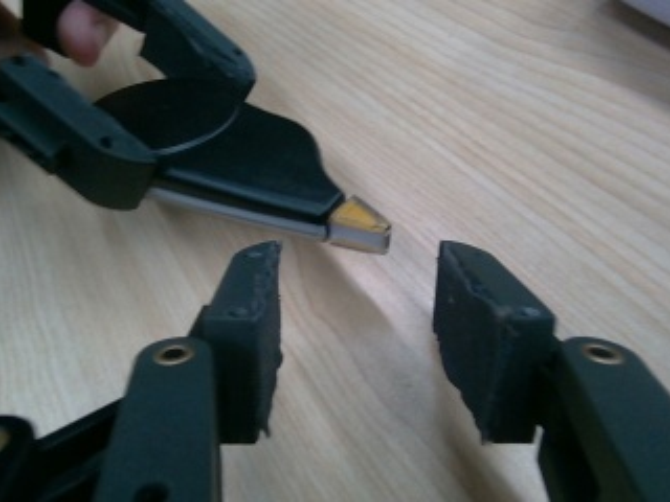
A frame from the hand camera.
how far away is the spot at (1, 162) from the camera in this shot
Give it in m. 0.180m
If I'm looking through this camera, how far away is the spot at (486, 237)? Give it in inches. 5.0in
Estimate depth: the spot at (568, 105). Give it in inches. 6.0in
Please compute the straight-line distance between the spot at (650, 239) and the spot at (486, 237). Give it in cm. 4.1cm
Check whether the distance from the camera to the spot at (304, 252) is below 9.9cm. No
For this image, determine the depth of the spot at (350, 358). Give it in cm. 11.3cm
